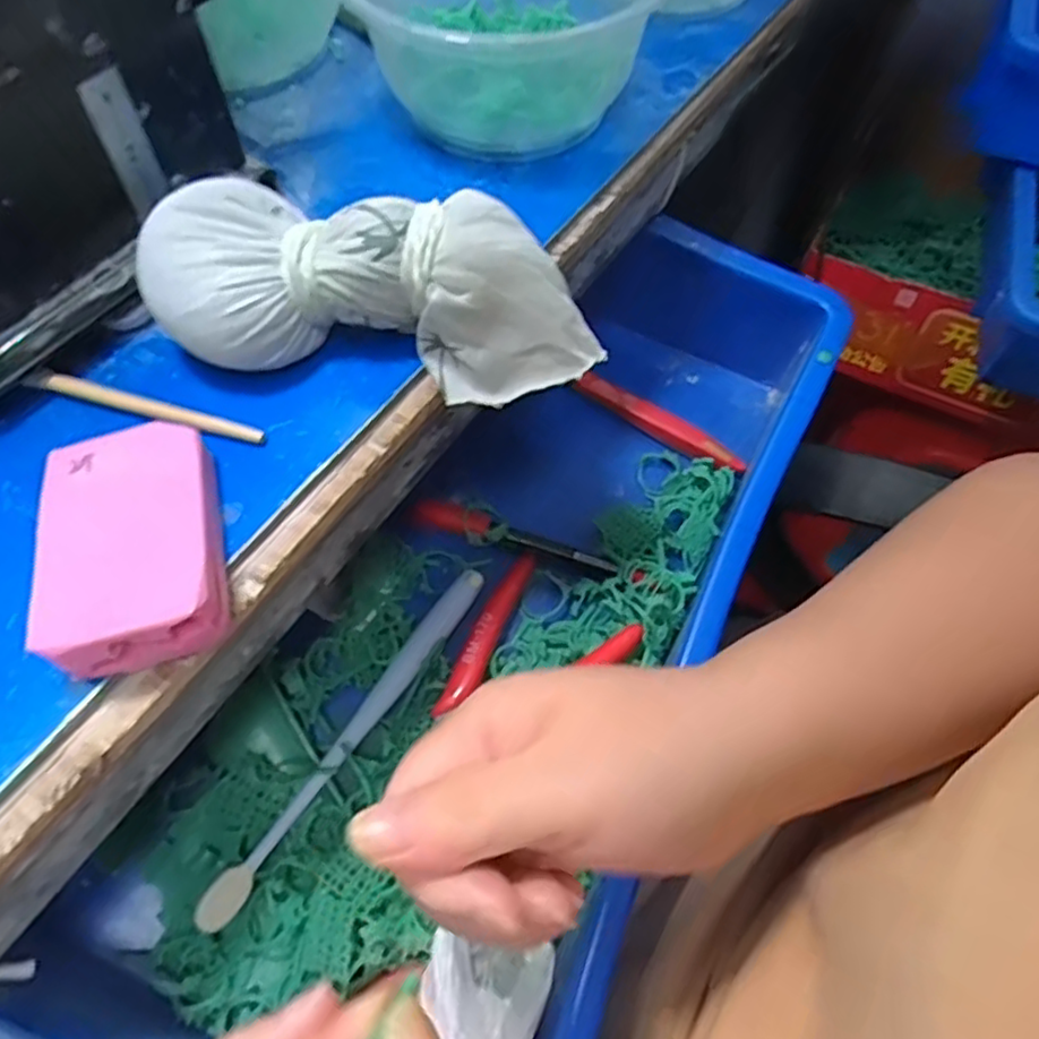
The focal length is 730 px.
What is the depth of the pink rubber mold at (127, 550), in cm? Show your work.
Endpoints: (130, 427), (130, 673)
Actual span ≈ 7.1 cm
Span in pixels = 673 - 427 = 246 px
Depth = focal length * actual span / span in pixels = 730 * 7.1 / 246 = 21.1 cm
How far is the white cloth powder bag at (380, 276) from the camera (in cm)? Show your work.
Endpoints: (137, 284), (576, 305)
Actual span ≈ 14.6 cm
Span in pixels = sqrt((576 - 137)^2 + (305 - 284)^2) = 440 px
Depth = focal length * actual span / span in pixels = 730 * 14.6 / 440 = 24.2 cm
